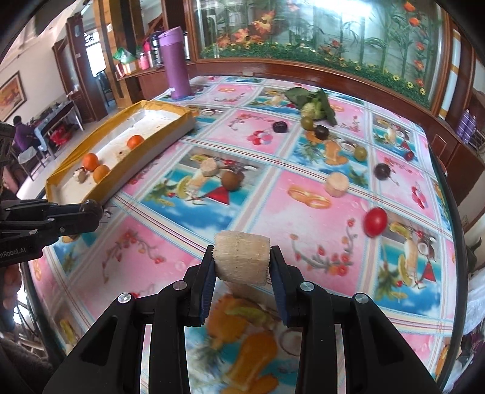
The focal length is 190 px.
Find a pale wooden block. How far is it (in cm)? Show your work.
Pixel: (241, 255)
Edge pixels: (213, 254), (268, 261)
Size in the image = sqrt((268 - 213)^2 + (261 - 254)^2) = 55 px
Real size ≈ 3.2 cm
Distance = focal length * real size / size in the image = 190 * 3.2 / 55 = 11.1 cm
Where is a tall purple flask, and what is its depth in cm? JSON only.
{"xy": [174, 58], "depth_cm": 36.6}
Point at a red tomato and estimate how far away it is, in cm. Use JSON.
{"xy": [374, 223], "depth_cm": 15.9}
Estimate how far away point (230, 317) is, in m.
0.135
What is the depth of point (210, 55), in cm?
110.3
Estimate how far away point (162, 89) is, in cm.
129.1
